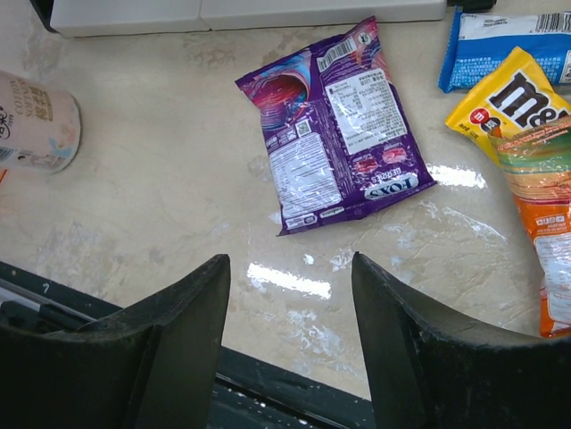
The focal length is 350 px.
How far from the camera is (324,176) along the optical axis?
0.975ft

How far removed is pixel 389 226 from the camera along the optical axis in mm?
298

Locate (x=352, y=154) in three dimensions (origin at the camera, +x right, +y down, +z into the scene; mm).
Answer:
(49, -54, 287)

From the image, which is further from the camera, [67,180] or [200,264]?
[67,180]

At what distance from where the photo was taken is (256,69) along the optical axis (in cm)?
35.0

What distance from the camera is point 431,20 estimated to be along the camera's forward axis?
28.7 cm

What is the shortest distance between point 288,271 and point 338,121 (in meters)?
0.14

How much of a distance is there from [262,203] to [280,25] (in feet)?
0.57

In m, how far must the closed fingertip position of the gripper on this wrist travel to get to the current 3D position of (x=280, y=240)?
0.19

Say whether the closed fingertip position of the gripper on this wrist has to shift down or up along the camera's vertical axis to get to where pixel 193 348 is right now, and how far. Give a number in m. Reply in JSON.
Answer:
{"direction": "down", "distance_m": 0.017}

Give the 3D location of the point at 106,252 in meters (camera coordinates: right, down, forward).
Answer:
(-0.227, 0.040, 0.425)

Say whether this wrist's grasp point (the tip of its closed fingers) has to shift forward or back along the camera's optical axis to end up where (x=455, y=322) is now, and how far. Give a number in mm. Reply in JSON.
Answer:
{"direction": "back", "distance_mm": 72}

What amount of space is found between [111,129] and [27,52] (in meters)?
0.21

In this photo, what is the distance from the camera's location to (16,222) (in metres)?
0.50

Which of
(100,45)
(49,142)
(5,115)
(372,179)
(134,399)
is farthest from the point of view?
(100,45)

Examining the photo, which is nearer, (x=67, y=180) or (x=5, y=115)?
(x=5, y=115)

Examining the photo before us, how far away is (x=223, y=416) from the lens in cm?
35.1

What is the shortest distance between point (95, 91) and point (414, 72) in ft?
1.26

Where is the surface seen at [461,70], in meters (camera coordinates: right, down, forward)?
(0.128, -0.113, 0.263)

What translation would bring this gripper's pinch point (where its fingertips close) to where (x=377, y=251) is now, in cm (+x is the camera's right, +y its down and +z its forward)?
(7.4, 0.9, 15.1)

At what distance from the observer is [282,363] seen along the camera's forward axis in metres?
0.33

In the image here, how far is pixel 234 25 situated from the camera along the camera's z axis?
348 millimetres

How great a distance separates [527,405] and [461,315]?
0.142 ft

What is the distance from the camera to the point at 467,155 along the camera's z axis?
10.84 inches

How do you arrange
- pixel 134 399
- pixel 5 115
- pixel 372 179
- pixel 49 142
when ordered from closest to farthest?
1. pixel 134 399
2. pixel 372 179
3. pixel 5 115
4. pixel 49 142

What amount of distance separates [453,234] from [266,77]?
8.27 inches

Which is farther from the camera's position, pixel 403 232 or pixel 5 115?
pixel 5 115
